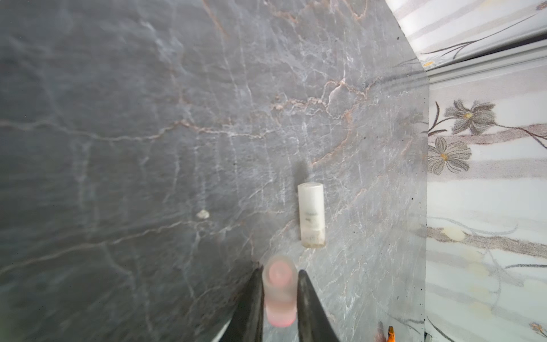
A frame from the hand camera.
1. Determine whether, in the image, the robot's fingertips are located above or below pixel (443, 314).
above
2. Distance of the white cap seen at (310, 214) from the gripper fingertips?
3.6 centimetres
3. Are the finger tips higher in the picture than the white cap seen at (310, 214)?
no
